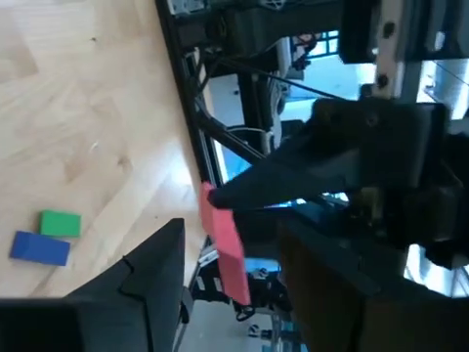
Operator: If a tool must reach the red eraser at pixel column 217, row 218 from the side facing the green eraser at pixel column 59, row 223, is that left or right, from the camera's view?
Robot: left
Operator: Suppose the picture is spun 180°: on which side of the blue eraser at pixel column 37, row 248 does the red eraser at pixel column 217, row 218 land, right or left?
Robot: left
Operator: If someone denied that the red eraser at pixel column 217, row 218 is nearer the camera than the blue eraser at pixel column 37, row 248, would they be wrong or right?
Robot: wrong
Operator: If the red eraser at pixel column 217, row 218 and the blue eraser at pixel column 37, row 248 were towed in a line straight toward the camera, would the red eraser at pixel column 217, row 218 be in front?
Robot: yes
